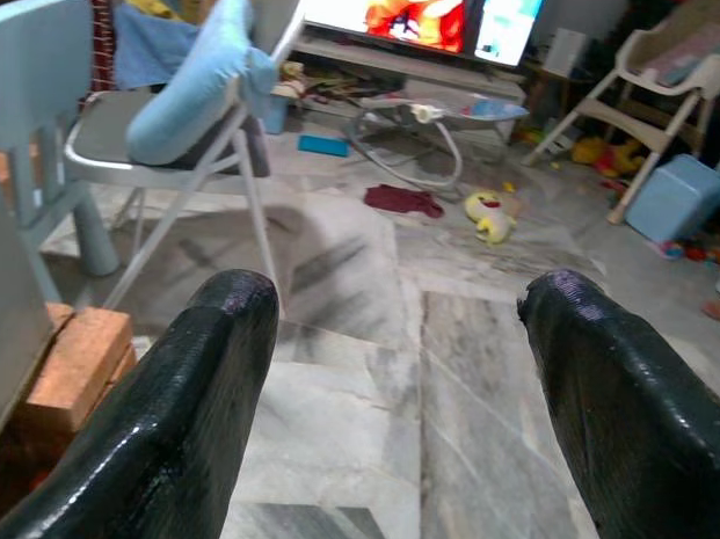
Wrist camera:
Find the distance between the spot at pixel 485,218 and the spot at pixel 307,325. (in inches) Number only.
31.6
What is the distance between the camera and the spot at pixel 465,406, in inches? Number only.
41.8
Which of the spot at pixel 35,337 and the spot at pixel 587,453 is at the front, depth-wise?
spot at pixel 587,453
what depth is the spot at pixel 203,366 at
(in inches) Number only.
2.6
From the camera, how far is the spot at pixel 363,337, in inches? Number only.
45.8
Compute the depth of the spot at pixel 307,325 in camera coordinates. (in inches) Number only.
45.6
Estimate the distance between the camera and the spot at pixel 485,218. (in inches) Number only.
64.3
